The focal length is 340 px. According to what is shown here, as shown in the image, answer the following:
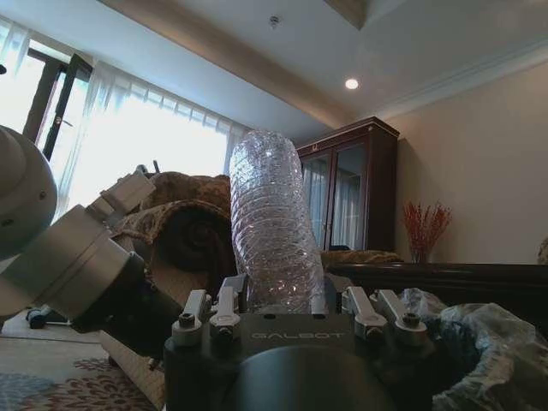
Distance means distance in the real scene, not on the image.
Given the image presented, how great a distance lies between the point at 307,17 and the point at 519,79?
1.733m

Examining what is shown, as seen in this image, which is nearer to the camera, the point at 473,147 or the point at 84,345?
the point at 84,345

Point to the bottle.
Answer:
(271,219)

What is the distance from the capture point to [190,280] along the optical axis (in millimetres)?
1027

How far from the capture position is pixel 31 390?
112.6 centimetres

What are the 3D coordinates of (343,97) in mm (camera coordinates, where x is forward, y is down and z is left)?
(3671, -1222, -809)

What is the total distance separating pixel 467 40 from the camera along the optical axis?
2679 millimetres

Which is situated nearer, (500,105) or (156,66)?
(500,105)

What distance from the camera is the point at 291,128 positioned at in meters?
4.060

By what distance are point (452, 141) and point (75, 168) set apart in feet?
11.220

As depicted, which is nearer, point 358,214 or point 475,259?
point 475,259

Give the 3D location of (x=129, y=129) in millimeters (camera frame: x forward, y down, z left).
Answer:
(3461, -817, 1454)

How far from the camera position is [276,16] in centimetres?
270.1

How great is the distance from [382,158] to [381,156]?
2.6cm

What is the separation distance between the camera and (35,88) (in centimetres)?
309.6

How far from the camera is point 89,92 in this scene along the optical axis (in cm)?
326.8

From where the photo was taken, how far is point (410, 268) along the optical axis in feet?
1.996

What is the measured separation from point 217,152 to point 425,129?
7.466 ft
